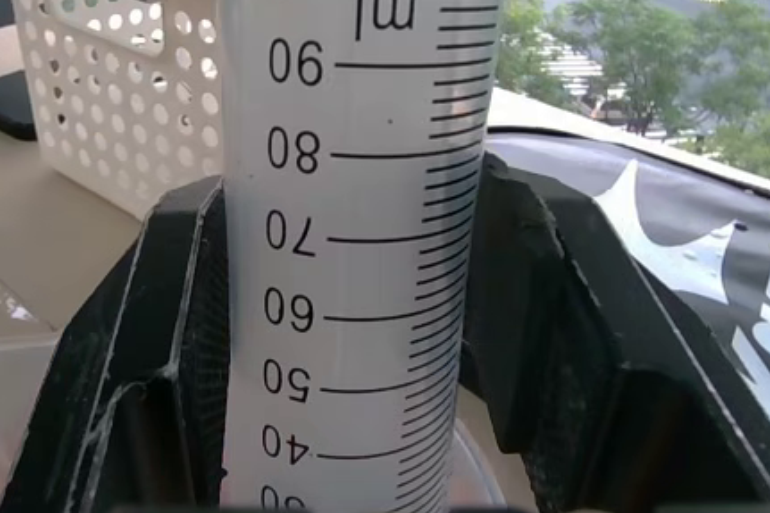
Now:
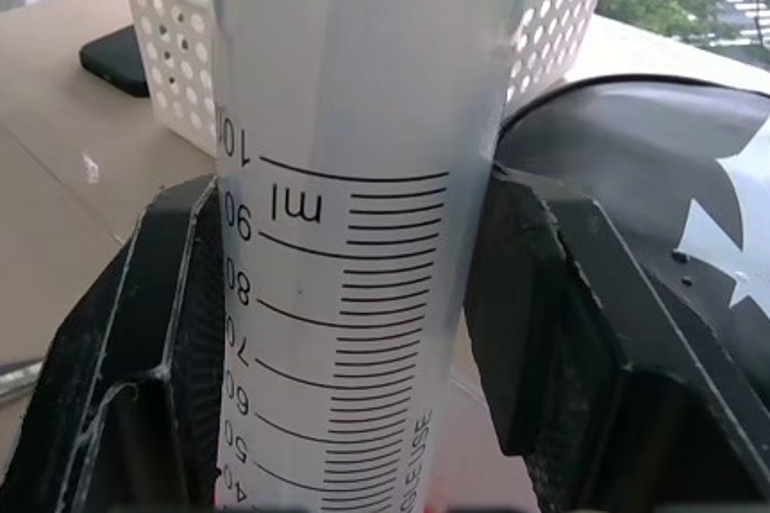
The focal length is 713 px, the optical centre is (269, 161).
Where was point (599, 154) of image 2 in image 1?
hidden
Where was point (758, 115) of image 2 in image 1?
[620, 161]
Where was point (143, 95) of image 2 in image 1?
[30, 138]
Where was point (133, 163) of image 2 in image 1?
[13, 205]
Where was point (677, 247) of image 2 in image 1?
hidden
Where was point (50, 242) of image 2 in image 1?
out of view
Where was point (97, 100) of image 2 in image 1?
out of view
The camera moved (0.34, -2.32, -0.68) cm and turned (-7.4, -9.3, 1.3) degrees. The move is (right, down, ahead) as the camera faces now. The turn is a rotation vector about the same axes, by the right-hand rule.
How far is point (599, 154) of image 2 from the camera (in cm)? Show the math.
Match in image 1: hidden, so can't triangulate
Depth ~ 28.1 cm
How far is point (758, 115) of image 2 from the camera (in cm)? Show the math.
Match in image 1: (620, 161)
Lens distortion: small
Without the rotation = (620, 161) rotated by (7.4, 9.3, -1.3) degrees = (781, 53)
Disparity in y = 53 - 115 = -62 px
Pixels from centre = 53 - 161 = -108 px
Depth = (focal length * move down - pixels from centre * move ahead) / disparity = (713 * (-2.32) - (-108) * (-0.68)) / (-62) = (-1654.16 - 73.44) / (-62) = -1727.6 / (-62) = 27.9 cm
